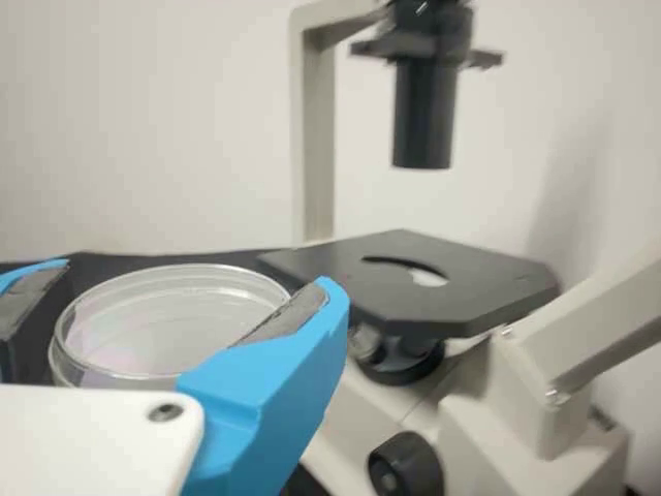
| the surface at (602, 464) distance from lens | 254 millimetres |
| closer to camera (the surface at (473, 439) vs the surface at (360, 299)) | The surface at (473, 439) |
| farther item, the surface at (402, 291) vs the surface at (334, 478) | The surface at (334, 478) |
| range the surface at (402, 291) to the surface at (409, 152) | 100 millimetres |
